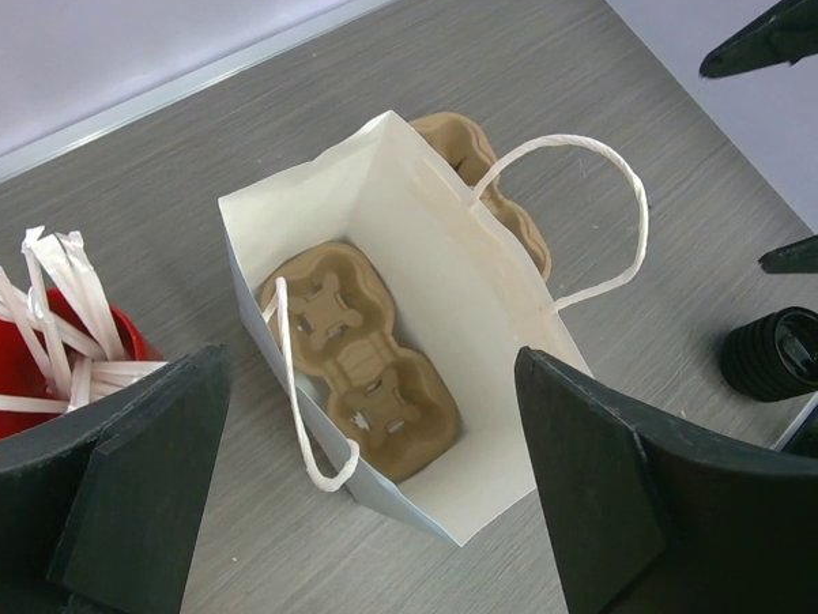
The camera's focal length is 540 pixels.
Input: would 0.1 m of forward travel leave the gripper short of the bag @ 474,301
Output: yes
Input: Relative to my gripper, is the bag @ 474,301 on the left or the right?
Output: right
